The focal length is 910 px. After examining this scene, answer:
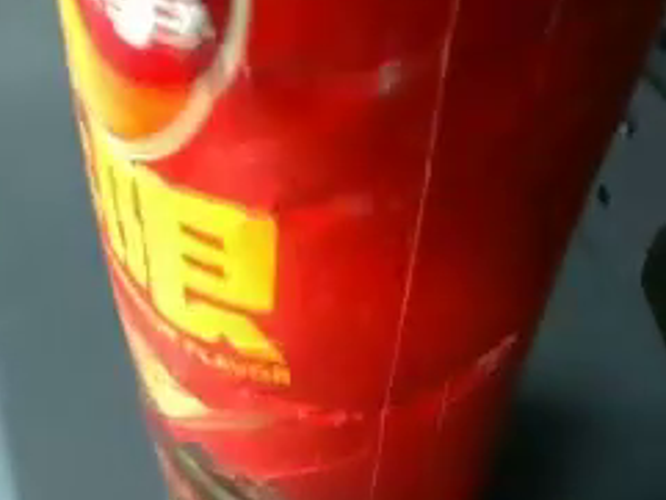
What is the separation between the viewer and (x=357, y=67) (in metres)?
0.07

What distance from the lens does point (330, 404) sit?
0.363ft

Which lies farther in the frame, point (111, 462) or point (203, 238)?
point (111, 462)

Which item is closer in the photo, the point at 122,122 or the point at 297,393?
the point at 122,122

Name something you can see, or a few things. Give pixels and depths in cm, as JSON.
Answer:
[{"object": "can", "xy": [357, 197], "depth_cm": 8.5}]

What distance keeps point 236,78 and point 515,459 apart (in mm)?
170

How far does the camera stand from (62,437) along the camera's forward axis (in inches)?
8.79

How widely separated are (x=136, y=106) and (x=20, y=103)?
227 mm

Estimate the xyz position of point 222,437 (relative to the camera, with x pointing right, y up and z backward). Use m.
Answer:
(-0.015, -0.026, -0.122)

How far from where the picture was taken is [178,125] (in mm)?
81

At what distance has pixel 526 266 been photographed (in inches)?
4.06

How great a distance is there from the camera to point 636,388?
0.24m

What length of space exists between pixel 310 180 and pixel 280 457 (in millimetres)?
52

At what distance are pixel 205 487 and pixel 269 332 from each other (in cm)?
4.9

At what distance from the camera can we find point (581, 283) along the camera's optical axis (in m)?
0.26

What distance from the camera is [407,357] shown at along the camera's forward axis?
105 mm

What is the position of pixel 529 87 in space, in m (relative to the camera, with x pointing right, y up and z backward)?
(0.017, 0.014, -0.080)
